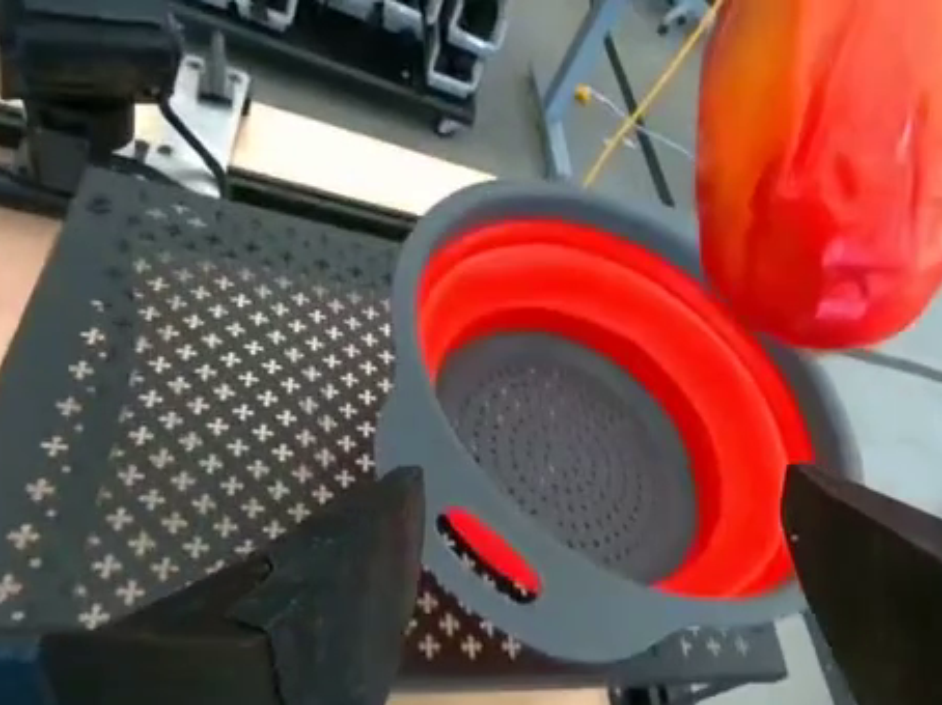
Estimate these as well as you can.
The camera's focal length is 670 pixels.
If you read the photo like a line of Hebrew text, does the fruit located at (x=866, y=154) come after or before the middle?
Before.
Suppose the right side of the image were blacked out. Would the fruit located at (x=866, y=154) be hidden?
Yes.
